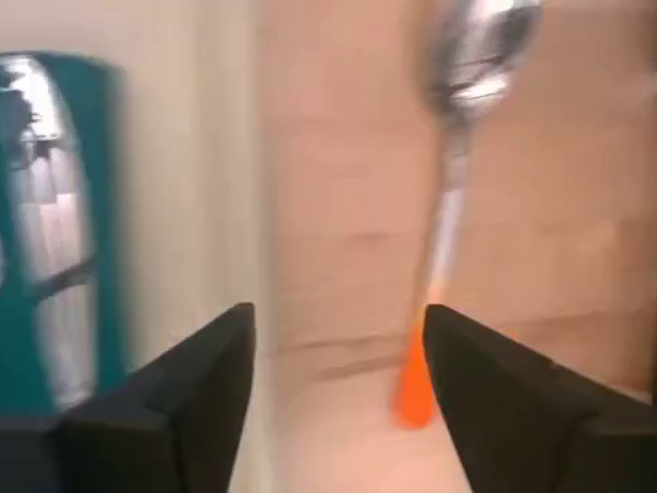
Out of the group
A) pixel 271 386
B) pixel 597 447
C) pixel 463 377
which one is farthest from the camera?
pixel 271 386

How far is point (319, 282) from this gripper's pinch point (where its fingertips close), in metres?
0.081

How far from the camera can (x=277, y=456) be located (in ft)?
0.633

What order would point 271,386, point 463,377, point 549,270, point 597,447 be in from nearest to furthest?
point 597,447 < point 463,377 < point 271,386 < point 549,270

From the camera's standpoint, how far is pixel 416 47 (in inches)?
7.28

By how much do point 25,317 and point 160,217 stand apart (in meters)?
0.062

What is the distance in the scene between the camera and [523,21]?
0.627 ft

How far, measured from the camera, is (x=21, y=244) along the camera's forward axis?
15.1 cm

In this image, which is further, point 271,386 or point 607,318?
point 607,318

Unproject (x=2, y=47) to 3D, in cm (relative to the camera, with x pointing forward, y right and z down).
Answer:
(14.1, -11.1, -6.8)

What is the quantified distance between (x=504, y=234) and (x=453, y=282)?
33 mm

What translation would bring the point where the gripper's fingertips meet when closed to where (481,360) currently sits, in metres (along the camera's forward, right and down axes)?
(-0.032, 0.023, 0.001)

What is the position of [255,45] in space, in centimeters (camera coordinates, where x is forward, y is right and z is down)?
(16.3, -2.8, -7.5)

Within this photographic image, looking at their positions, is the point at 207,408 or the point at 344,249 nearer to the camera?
the point at 207,408

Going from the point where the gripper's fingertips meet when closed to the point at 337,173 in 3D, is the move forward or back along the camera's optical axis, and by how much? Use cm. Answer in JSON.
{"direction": "forward", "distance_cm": 7.5}

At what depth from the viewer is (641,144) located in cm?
22.5

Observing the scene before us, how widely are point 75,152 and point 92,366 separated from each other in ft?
0.266

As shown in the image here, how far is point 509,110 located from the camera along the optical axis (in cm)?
20.2

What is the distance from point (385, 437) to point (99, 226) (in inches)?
6.26

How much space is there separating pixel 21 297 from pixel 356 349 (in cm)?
13.7

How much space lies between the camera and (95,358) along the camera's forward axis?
0.164 metres

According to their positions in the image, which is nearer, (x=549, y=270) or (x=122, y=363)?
(x=122, y=363)

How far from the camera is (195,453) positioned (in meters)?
0.062

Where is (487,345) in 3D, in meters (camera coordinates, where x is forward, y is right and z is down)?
(0.079, 0.028, 0.017)

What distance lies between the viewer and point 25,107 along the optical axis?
14.5 centimetres

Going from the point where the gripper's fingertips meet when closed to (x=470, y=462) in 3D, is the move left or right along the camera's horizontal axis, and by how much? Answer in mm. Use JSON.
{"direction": "right", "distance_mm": 23}
